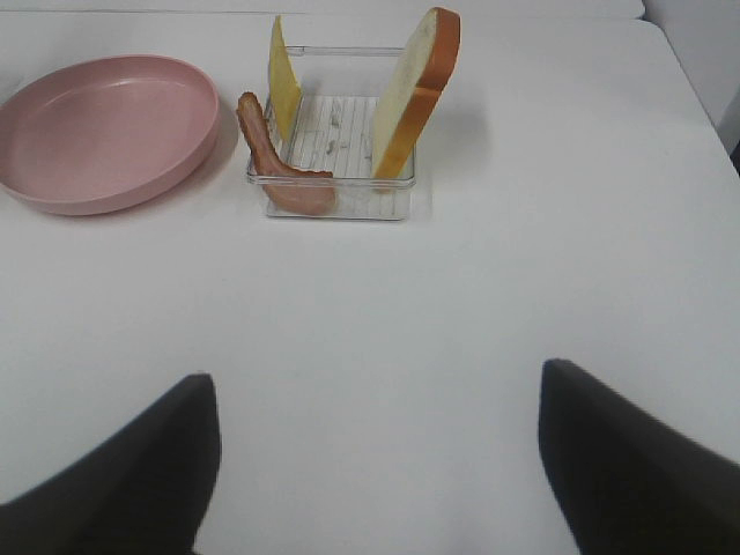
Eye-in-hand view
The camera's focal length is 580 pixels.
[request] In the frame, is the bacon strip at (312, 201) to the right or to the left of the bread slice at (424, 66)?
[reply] left
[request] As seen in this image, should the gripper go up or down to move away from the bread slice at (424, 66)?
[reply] down
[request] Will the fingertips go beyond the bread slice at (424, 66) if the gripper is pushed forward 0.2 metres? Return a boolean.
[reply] false
